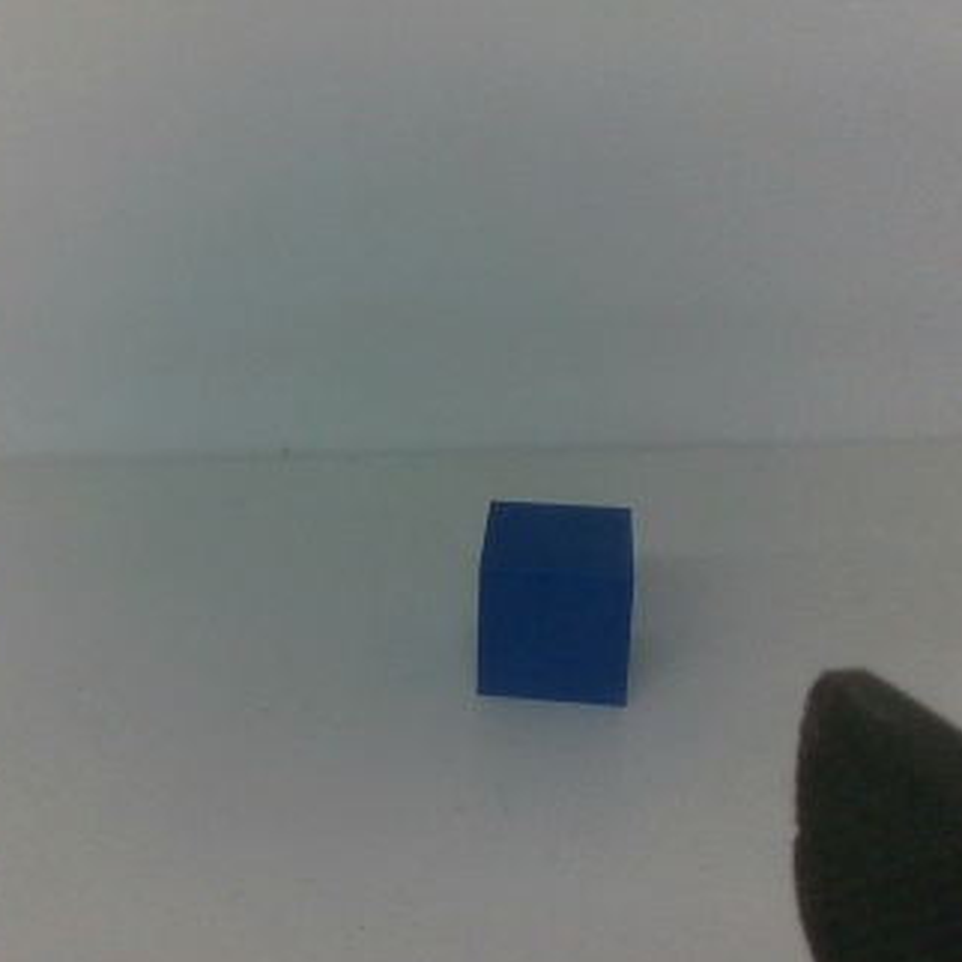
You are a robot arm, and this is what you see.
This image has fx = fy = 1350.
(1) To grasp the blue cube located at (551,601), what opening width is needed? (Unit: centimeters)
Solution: Probably around 5.0 cm.
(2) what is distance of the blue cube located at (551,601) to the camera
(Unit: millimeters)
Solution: About 449 mm.
